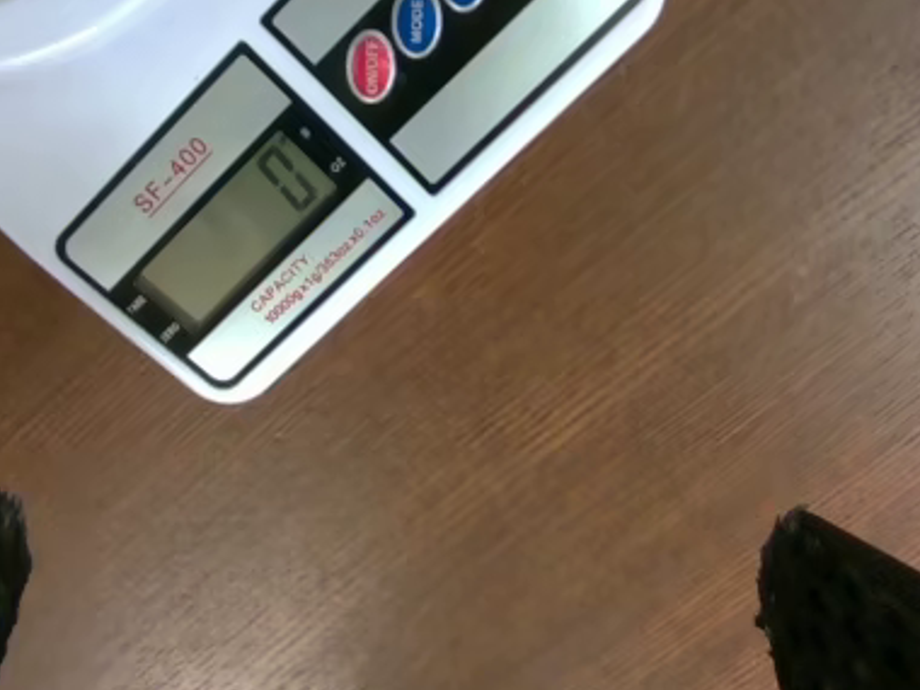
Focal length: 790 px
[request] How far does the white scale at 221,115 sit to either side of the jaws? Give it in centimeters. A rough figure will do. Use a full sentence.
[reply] Lining my fingers up with the white scale at 221,115 takes a sideways move of 4 centimeters to the left.
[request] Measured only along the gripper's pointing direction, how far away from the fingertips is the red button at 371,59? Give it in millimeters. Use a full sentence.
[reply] Along the gripper's pointing direction, the red button at 371,59 lies ahead of the fingertips by 109 millimeters.
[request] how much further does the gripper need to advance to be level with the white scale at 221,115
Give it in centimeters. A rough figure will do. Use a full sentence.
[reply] The gripper's remaining advance to be level with the white scale at 221,115 is 11 centimeters.
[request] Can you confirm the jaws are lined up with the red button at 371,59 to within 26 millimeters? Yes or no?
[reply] no
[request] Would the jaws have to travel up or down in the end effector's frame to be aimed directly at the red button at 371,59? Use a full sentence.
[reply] In the gripper's own frame, pointing straight at the red button at 371,59 requires the gripper to move up.
